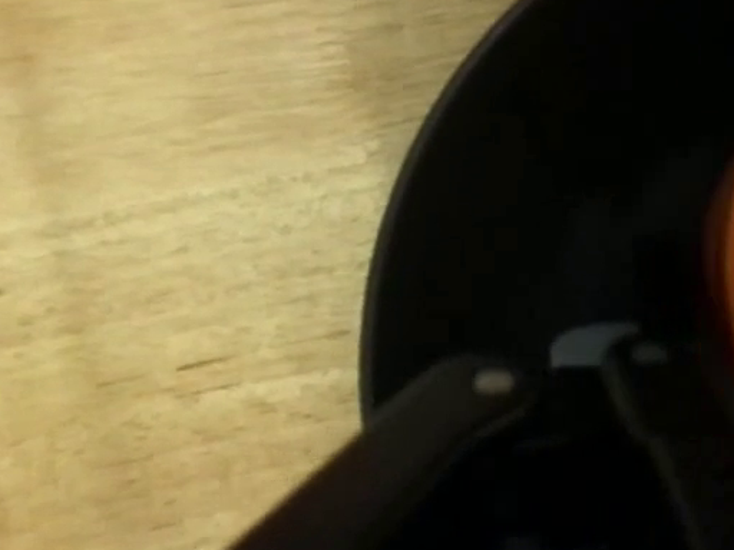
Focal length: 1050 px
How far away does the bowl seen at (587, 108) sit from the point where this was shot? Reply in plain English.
Depth: 202 mm.
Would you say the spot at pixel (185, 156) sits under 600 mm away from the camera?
Yes
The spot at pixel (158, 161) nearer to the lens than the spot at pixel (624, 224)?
No
